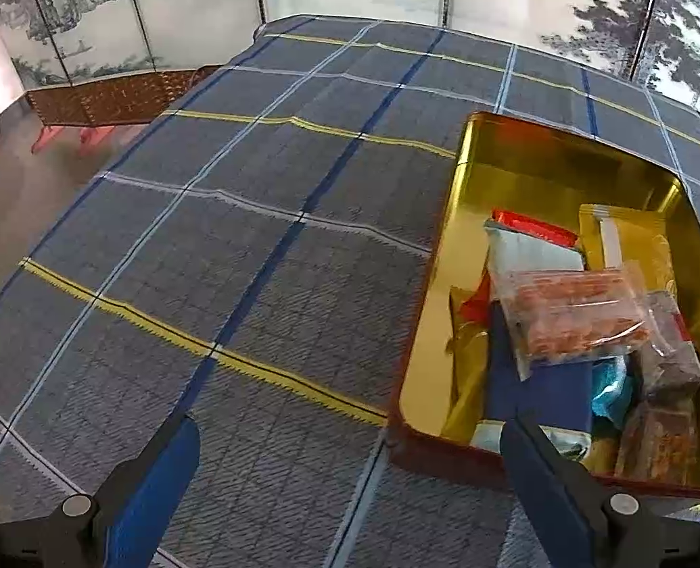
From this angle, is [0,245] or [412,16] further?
[0,245]

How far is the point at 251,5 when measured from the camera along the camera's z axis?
947mm

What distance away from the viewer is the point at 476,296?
7.98 inches

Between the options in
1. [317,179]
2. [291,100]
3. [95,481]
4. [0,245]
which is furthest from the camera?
[0,245]

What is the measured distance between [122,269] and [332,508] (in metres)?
0.204

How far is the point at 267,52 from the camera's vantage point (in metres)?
0.465

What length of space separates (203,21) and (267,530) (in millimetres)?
1314

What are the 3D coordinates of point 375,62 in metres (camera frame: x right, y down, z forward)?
(0.028, -0.255, 0.431)

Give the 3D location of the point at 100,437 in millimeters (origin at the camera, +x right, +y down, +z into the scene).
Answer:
(-133, 80, 182)

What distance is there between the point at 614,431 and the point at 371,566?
138 millimetres

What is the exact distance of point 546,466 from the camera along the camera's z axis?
3.10 inches

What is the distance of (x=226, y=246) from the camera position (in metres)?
0.261

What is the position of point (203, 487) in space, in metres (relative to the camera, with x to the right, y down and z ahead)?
(-0.068, 0.094, 0.169)

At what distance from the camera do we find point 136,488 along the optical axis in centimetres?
7.0

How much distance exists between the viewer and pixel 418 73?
1.351 feet

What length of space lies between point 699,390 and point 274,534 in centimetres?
23.6

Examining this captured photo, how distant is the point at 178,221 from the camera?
277 millimetres

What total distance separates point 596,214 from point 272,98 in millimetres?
312

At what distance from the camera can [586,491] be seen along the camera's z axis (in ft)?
0.224

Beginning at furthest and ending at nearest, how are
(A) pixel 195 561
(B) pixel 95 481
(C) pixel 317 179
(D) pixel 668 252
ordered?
1. (C) pixel 317 179
2. (D) pixel 668 252
3. (B) pixel 95 481
4. (A) pixel 195 561

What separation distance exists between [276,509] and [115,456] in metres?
0.090

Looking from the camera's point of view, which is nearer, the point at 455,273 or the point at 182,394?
the point at 182,394
